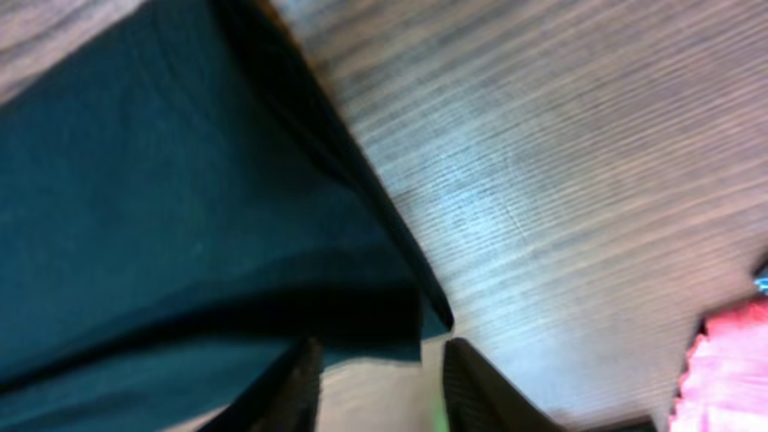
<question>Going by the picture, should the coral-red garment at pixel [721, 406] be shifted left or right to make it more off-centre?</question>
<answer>Right.</answer>
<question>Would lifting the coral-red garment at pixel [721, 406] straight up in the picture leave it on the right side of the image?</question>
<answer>Yes.</answer>
